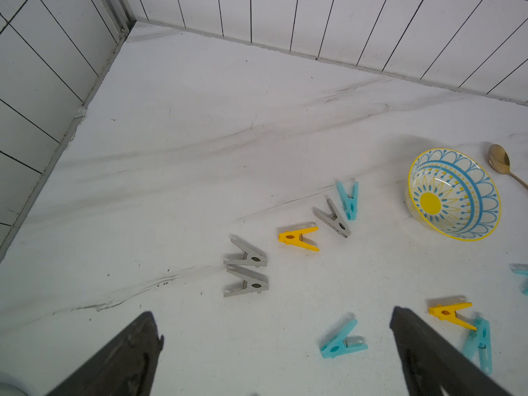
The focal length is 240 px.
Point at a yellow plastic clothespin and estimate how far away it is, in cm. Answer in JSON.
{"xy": [291, 237], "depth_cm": 32.4}
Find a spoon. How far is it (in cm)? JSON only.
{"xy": [499, 161], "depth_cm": 38.7}
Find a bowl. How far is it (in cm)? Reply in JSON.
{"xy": [452, 197], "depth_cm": 35.3}
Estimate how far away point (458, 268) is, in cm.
33.1
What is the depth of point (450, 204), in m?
0.35
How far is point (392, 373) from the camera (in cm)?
28.1
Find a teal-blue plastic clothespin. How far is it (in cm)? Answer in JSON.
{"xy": [478, 343], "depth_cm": 29.4}
